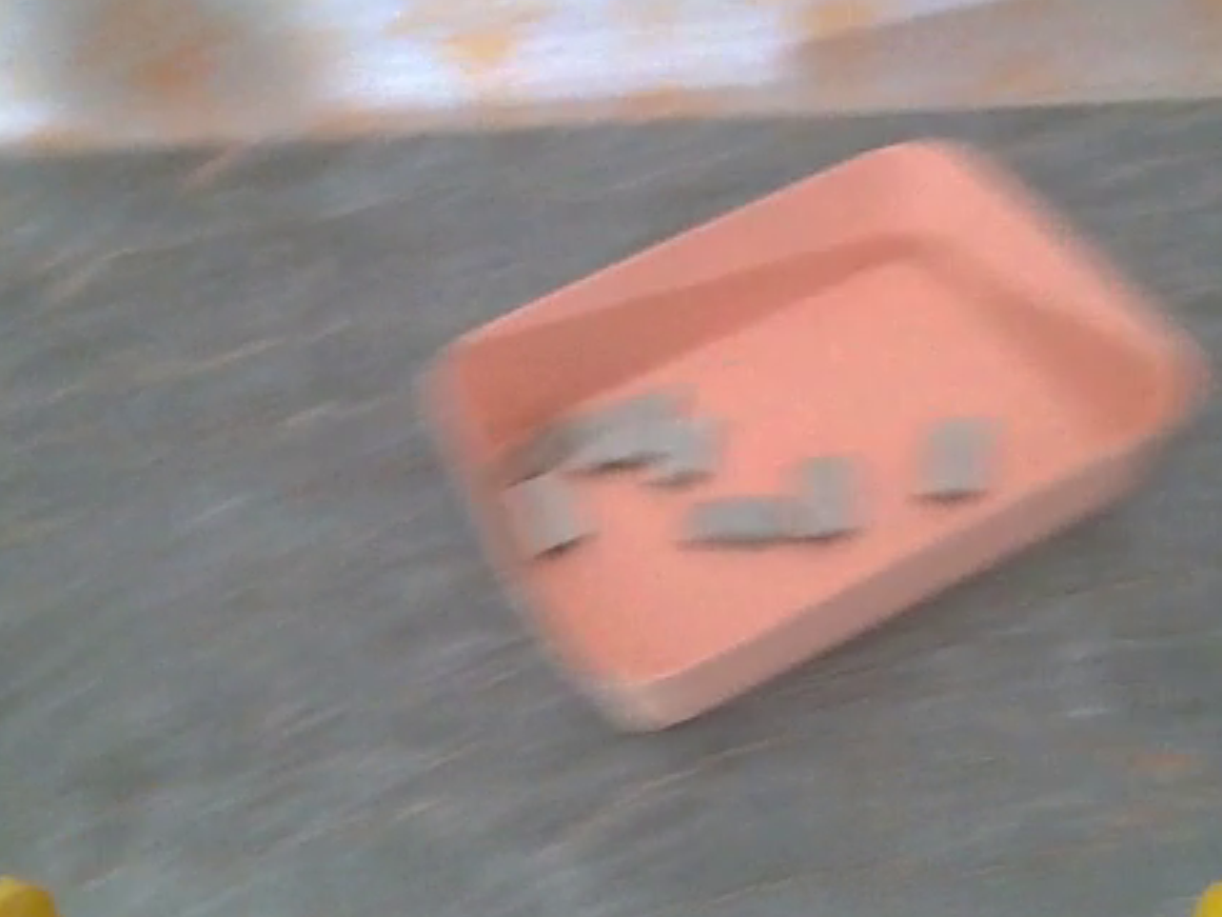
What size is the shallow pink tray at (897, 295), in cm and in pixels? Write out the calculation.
True size ≈ 19.6 cm
Opposite edges: (497, 567), (1100, 260)
Size in pixels = √((1100 − 497)² + (567 − 260)²) = 677 px
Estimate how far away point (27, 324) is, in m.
0.438
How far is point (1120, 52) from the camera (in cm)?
42.3
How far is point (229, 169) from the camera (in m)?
0.474
